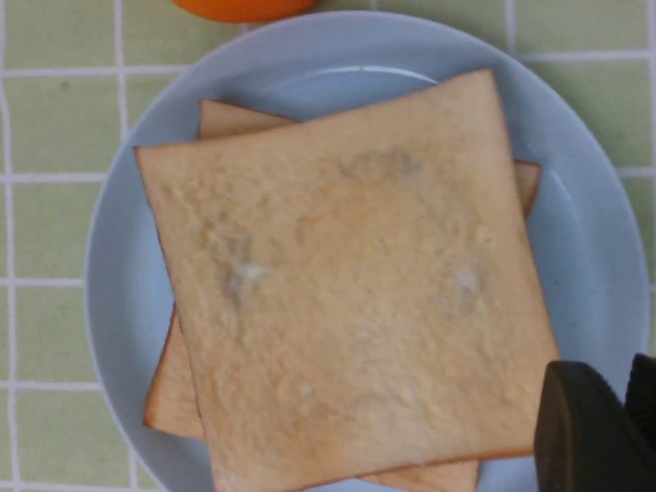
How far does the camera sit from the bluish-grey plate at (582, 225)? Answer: 21.3 centimeters.
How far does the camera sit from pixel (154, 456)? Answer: 21.8 centimeters.
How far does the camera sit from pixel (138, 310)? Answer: 23.1 centimeters.
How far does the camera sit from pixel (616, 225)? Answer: 21.0 centimeters.
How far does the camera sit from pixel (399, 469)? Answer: 19.1 centimeters.
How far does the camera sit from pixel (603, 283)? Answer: 21.5 centimeters.
